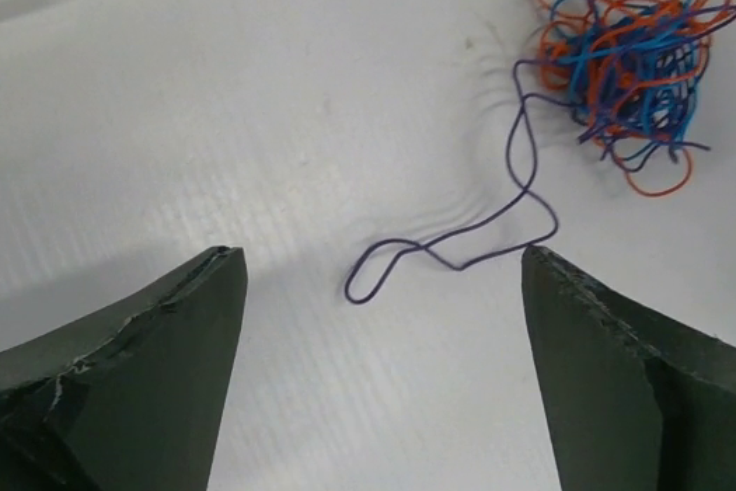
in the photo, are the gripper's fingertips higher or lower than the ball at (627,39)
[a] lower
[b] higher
a

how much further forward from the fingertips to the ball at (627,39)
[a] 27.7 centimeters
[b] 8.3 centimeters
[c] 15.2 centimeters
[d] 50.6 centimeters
c

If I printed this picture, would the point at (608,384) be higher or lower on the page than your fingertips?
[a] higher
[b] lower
b

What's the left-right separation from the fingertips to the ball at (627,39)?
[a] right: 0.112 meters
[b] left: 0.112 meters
a

